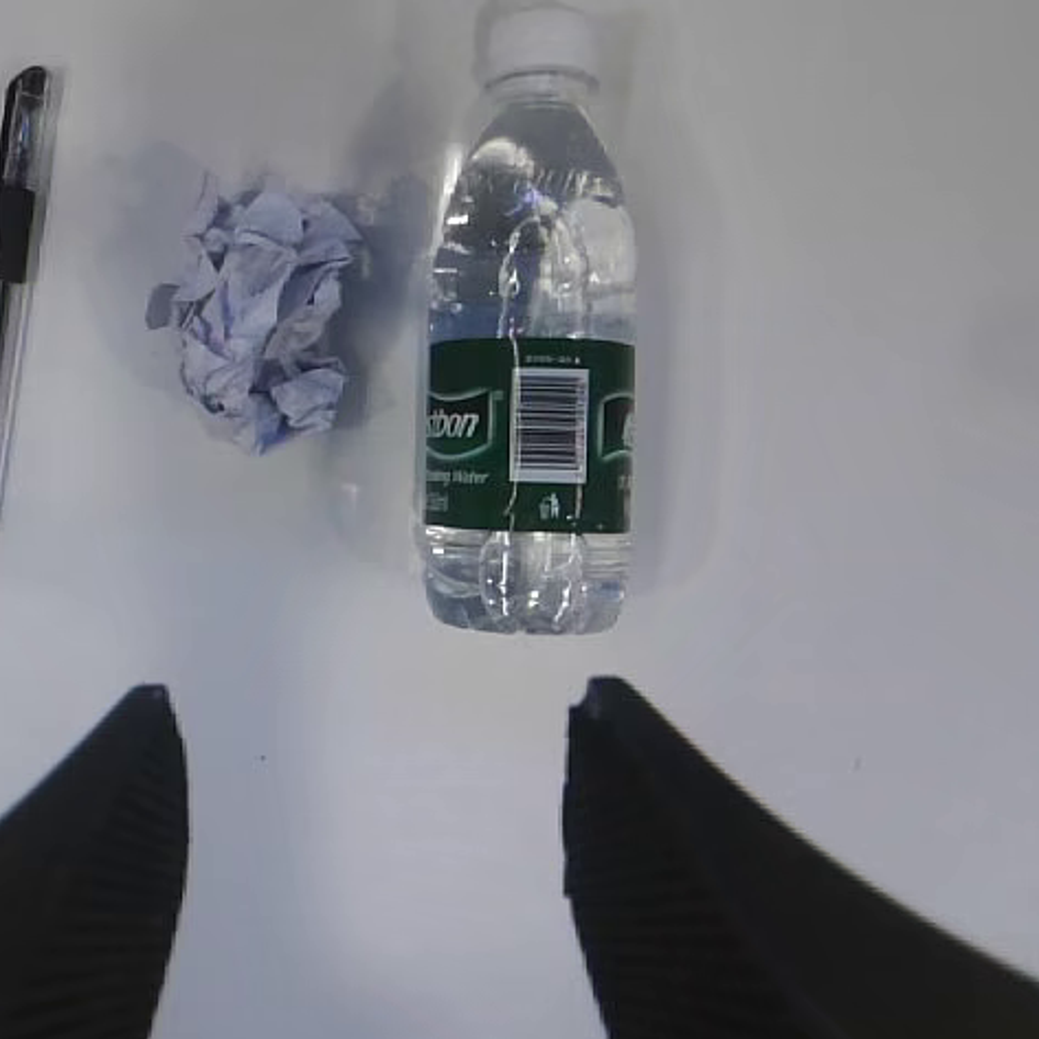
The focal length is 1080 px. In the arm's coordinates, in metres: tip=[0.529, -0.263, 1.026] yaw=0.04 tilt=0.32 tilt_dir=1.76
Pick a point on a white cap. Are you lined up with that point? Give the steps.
White cap: at (541, 38)
Going straight down, the gripper lands at: (391, 484)
Offset right in the picture ≈ 0.044 m
Offset up in the picture ≈ 0.130 m
Picture right, in the arm's axes = (cos(yaw), sin(yaw)) = (cos(0.04), sin(0.04)) = (0.999, 0.040)
Picture up, in the arm's axes = (-sin(yaw), cos(yaw)) = (-0.040, 0.999)
Move = offset right × picture right + offset up × picture up = 0.044 × (0.999, 0.040) + 0.130 × (-0.040, 0.999) = (0.039, 0.132) m
New position = tip + move = (0.529, -0.263) + (0.039, 0.132) = (0.568, -0.131) m
Distance to move = √(0.039² + 0.132²) = 0.138 m
Lined up (within 0.02 m)? 0.138 ≥ 0.02, so no
